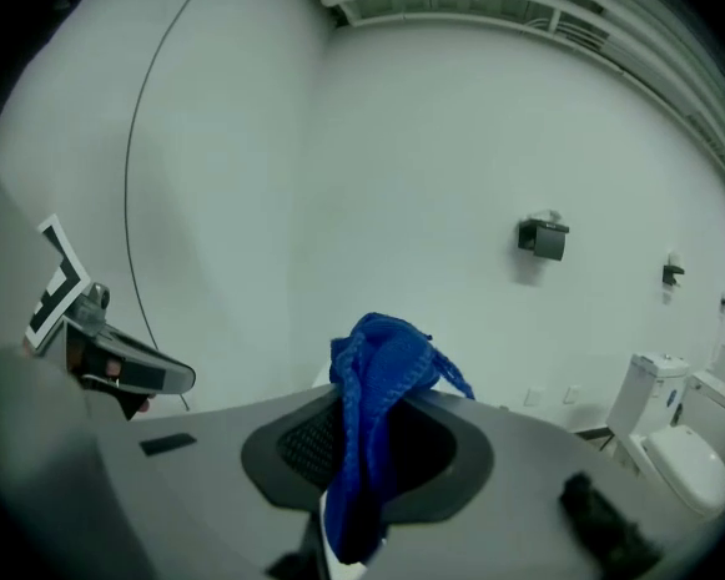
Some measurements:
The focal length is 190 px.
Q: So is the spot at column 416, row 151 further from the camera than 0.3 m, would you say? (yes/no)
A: Yes
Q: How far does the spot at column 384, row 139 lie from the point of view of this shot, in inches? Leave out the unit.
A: 27.9
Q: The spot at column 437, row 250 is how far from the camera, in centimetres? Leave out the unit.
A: 71.5
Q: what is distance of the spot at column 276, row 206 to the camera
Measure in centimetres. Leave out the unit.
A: 78.5
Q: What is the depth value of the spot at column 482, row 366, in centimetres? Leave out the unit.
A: 70.6
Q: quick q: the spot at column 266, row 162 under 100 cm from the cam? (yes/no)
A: Yes
